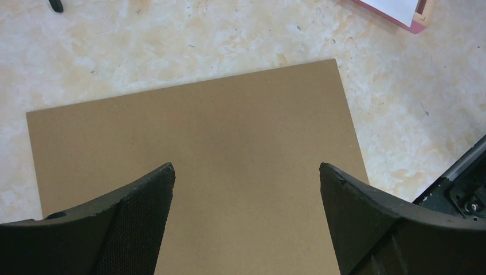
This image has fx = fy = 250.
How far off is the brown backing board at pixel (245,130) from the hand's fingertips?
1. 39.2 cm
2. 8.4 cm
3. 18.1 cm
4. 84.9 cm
3
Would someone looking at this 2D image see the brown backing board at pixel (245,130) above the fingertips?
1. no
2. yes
2
